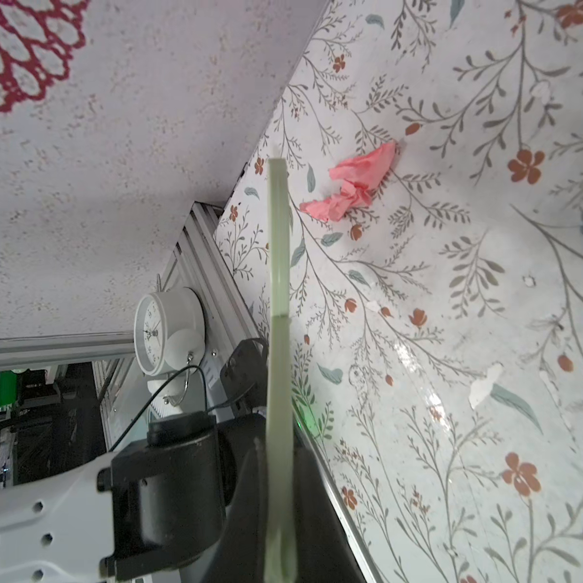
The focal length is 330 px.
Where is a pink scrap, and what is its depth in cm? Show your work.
Pixel: (361, 171)
Edge pixels: (341, 162), (361, 206)
Span in the image = √((361 - 341)² + (206 - 162)²) = 48 px
Actual span ≈ 3.9 cm
Distance = focal length · actual span / span in the image = 330 · 3.9 / 48 = 26.8 cm
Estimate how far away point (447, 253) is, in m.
0.218
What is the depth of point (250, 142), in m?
0.447
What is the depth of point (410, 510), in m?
0.229
